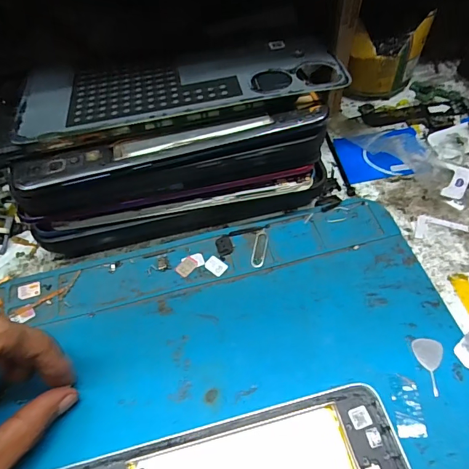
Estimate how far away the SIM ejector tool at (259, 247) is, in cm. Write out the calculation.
Edges: (263, 230), (256, 268)
Real size parallel to the image plane ~ 2.3 cm
Size in the image = sqrt((263 - 256)**2 + (268 - 230)**2) = 39 px
Focal length ~ 400 px
Depth = focal length * real size / size in the image = 400 * 2.3 / 39 = 23.6 cm
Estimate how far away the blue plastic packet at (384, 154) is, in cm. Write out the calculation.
Edges: (339, 161), (424, 147)
Real size parallel to the image plane ~ 6.0 cm
Size in the image = sqrt((424 - 339)**2 + (161 - 147)**2) = 86 px
Depth = focal length * real size / size in the image = 400 * 6.0 / 86 = 27.9 cm
